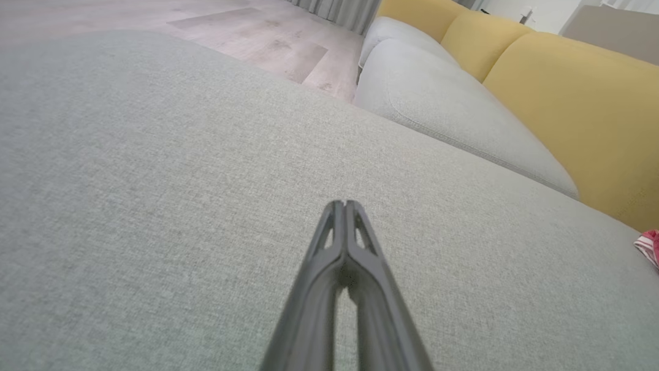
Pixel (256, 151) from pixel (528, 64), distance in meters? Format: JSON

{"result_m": 1.389}

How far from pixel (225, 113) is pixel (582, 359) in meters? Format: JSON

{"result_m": 0.349}

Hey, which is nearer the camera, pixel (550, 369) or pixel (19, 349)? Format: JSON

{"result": "pixel (19, 349)"}

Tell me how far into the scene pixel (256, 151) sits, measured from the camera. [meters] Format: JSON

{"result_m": 0.250}

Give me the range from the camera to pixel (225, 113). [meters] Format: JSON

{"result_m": 0.280}

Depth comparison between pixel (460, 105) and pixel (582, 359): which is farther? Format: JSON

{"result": "pixel (460, 105)"}

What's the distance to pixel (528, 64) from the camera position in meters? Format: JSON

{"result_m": 1.198}

